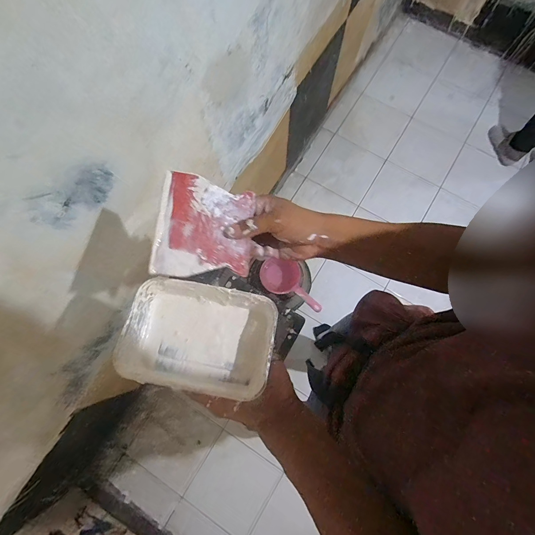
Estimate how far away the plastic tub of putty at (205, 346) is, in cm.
35.3
